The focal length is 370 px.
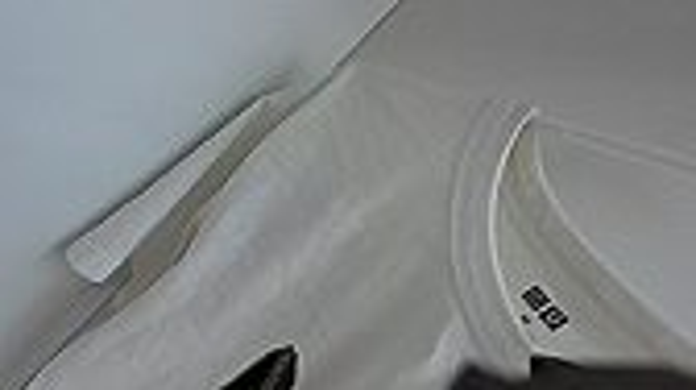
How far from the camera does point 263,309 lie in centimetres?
29.1

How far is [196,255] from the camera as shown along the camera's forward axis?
0.297m

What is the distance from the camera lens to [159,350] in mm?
305

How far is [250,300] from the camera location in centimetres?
29.3

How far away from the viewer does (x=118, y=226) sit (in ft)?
1.008

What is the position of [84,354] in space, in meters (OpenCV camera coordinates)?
(-0.219, 0.127, 0.313)

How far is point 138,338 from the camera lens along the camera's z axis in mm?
306

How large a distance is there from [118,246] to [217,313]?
101 mm

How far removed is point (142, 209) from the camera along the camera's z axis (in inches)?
12.27

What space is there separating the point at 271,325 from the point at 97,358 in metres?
0.158

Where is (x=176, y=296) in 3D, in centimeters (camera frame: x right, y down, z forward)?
(-13.6, 7.4, 30.1)

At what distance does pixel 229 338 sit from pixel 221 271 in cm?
5.3

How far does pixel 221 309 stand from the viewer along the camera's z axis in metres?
0.298

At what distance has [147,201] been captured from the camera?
0.312 metres

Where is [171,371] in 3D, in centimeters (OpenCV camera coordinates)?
(-14.0, 13.6, 30.3)
